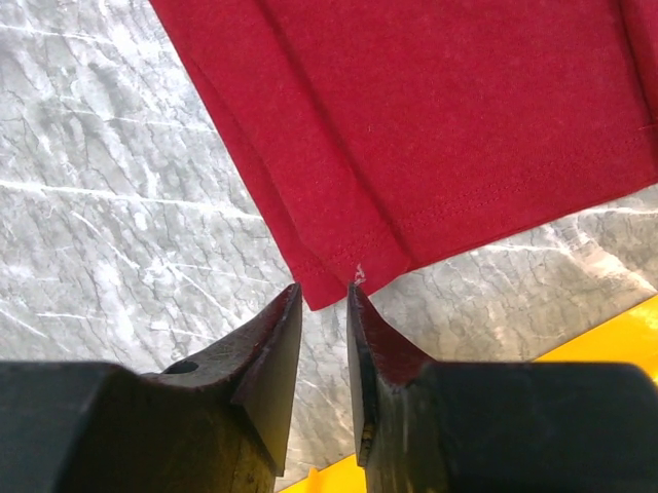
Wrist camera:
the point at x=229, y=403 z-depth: 0.07 m.
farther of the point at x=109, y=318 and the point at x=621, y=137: The point at x=109, y=318.
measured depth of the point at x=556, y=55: 0.18 m.
